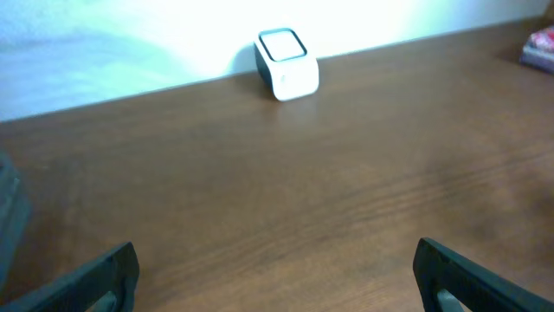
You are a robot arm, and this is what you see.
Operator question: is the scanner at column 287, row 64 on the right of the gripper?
Yes.
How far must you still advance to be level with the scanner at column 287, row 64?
17.0 inches.
